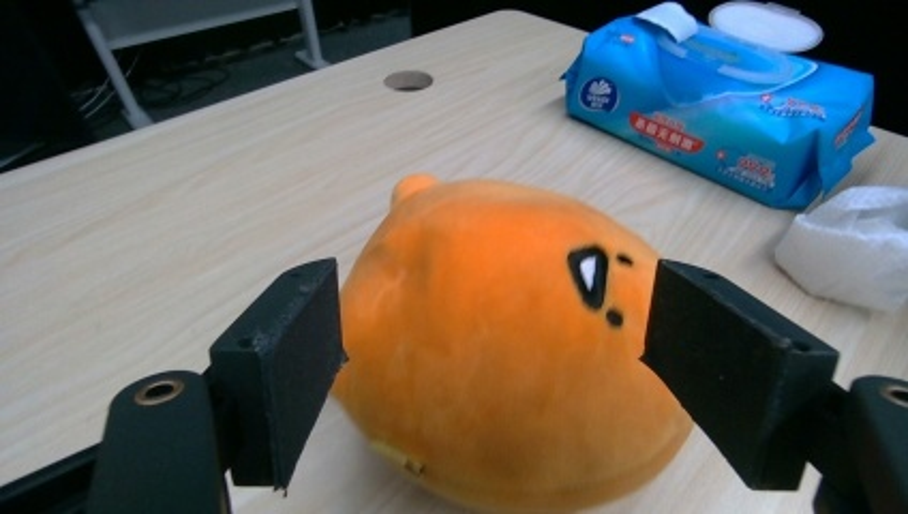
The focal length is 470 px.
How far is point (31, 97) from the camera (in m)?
1.236
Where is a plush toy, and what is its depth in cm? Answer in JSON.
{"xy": [500, 390], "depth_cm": 11.8}
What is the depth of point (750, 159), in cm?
31.8
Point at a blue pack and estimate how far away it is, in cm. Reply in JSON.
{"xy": [752, 112], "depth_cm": 31.2}
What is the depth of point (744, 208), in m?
0.329
